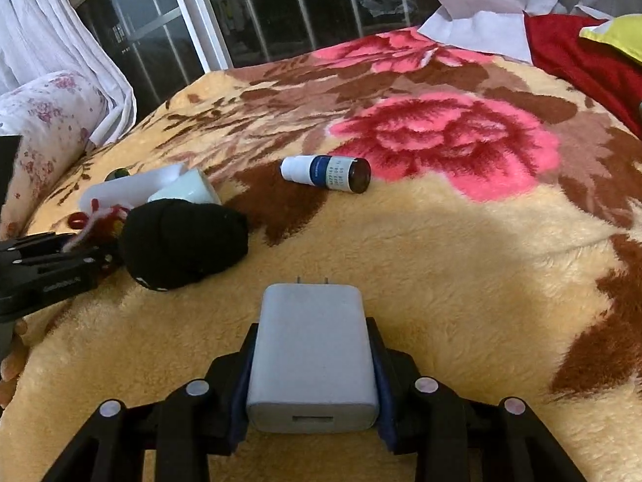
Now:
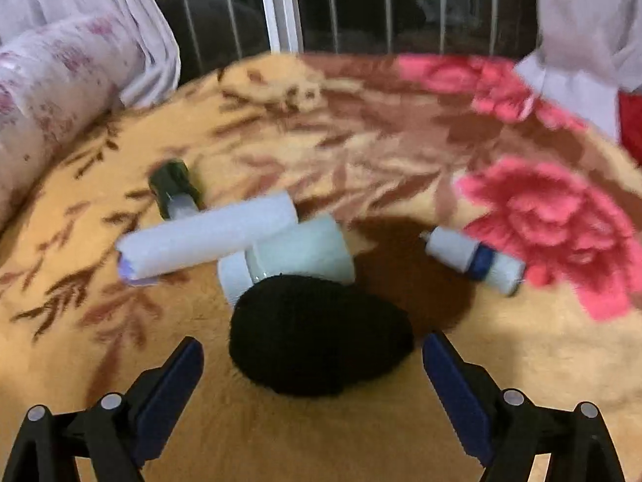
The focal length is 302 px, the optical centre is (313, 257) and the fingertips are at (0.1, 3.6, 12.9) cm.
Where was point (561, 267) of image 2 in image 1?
[429, 162]
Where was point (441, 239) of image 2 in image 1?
[288, 163]
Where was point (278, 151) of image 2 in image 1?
[195, 146]
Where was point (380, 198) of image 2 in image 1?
[259, 153]
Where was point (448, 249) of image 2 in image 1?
[294, 169]
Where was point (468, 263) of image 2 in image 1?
[309, 174]
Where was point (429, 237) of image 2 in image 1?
[281, 165]
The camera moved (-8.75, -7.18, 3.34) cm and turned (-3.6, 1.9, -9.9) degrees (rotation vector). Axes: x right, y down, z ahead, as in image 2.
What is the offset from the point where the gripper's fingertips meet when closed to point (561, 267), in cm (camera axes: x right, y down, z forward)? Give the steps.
In image 1: (429, 162)
Lens distortion: too large to triangulate
Estimated depth: about 15.9 cm
Right of the camera: about 17.4 cm
Down from the camera: about 0.7 cm
From the fingertips = (right, down, depth) - fingertips = (17.4, 0.7, 15.9) - (0.1, 3.6, 12.9) = (17.3, -2.9, 3.0) cm
Would the fingertips close on that exact spot? no
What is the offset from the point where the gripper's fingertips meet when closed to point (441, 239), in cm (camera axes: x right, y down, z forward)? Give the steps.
In image 1: (288, 163)
Lens distortion: small
Corrected for the turn = (288, 163) rotated by (3.6, -1.9, 9.9) degrees = (296, 138)
Shift in x = 296 - 441 = -145 px
Pixels from centre = 296 - 313 = -17 px
Depth = (focal length * move right - pixels from centre * move ahead) / shift = (302 * (-8.75) - (-17) * 3.34) / (-145) = (-2642.5 - (-56.78)) / (-145) = -2585.72 / (-145) = 17.8 cm
Right of the camera: about 8.0 cm
Down from the camera: about -1.1 cm
From the fingertips = (right, down, depth) - fingertips = (8.0, -1.1, 17.8) - (0.1, 3.6, 12.9) = (7.9, -4.7, 4.9) cm
Would the fingertips close on that exact spot? no
